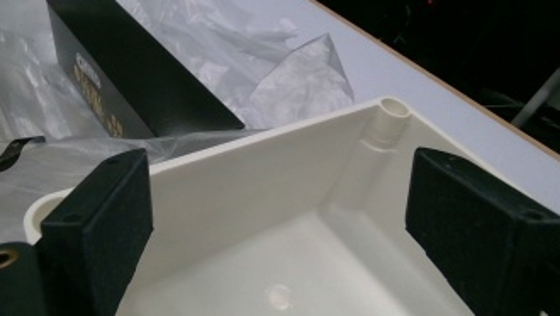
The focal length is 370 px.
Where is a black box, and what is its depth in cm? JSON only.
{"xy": [148, 99], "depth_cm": 20.6}
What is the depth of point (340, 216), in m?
0.242
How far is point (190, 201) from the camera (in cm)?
16.0
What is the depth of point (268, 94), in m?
0.227
